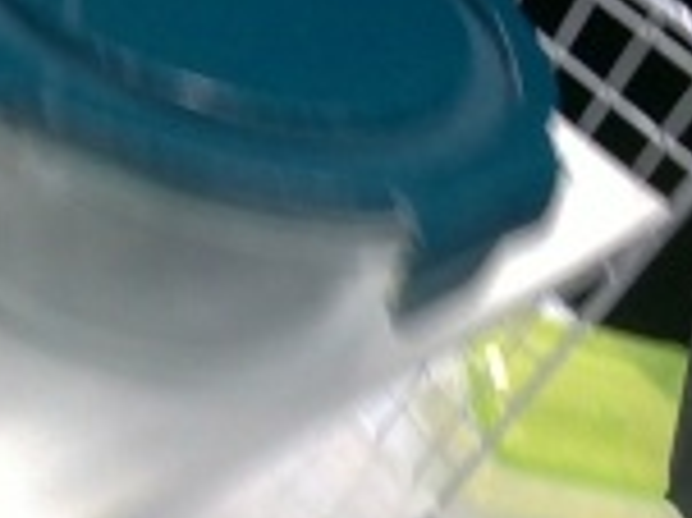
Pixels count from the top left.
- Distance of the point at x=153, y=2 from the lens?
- About 19.3 cm
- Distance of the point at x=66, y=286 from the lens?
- About 19.0 cm
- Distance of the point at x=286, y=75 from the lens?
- About 19.0 cm
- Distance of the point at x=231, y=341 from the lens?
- About 20.8 cm
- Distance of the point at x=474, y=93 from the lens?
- About 21.7 cm
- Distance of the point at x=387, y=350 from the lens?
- About 24.5 cm
